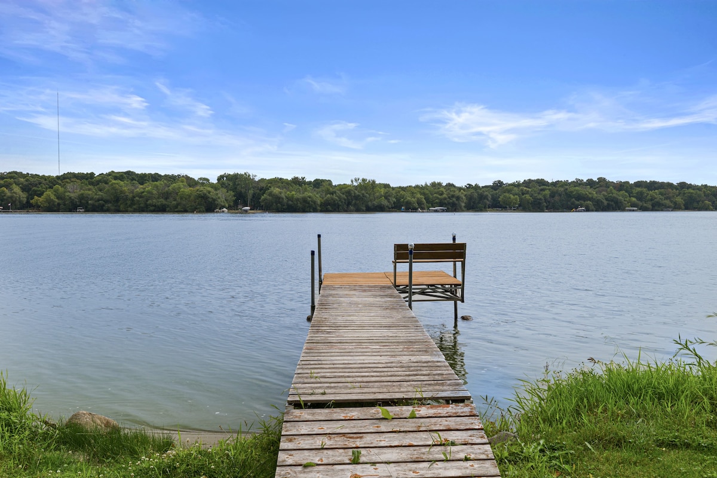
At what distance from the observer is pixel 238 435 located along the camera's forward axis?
529cm

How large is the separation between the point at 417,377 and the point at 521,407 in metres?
1.52

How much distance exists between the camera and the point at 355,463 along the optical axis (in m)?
3.71

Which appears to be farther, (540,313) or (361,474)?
(540,313)

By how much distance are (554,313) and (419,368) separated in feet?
33.5

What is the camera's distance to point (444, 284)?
39.4 feet

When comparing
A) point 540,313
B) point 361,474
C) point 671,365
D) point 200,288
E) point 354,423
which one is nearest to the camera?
point 361,474

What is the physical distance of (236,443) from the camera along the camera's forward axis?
5035mm

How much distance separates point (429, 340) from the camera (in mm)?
7102

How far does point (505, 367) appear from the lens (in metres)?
9.45

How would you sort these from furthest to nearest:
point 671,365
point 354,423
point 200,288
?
point 200,288 > point 671,365 > point 354,423

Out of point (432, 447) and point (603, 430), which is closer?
point (432, 447)

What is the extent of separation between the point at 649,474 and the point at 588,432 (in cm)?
78

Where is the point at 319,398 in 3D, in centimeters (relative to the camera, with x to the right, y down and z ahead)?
(-37, 155, 484)

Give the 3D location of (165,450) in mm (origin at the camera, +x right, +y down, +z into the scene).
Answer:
(-2065, 2263, 5336)

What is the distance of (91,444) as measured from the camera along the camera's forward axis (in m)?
5.50

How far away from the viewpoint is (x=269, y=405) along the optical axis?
7578 mm

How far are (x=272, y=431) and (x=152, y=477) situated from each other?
4.82 ft

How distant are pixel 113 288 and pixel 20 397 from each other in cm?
1453

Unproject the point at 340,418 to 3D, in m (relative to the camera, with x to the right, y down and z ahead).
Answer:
(-0.16, 1.60, 4.43)

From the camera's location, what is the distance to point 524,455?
14.5ft

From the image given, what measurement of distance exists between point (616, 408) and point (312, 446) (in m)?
3.35

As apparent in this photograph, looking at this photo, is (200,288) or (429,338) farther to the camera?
(200,288)
